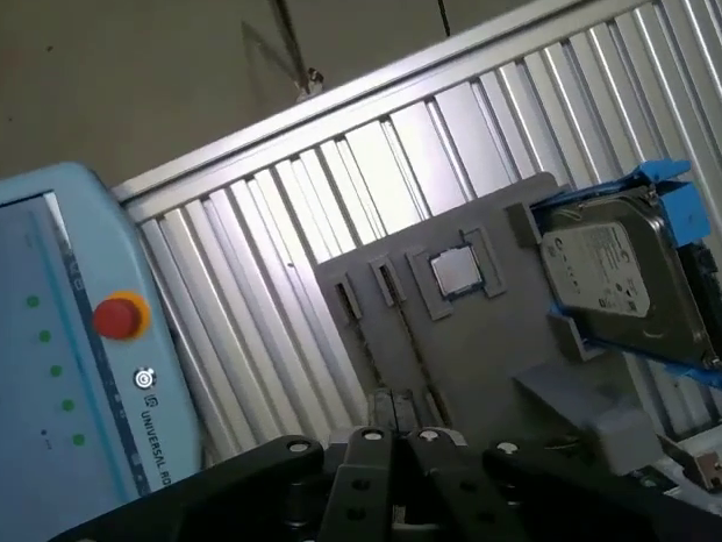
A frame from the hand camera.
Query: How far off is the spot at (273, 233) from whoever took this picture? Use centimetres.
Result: About 37.3 cm from the camera.
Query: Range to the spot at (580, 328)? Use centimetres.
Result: That's 34.4 cm.
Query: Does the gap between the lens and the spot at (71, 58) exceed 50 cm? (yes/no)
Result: yes
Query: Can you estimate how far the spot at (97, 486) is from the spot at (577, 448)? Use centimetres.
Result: It's about 36.0 cm.
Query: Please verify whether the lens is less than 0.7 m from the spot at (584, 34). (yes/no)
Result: yes
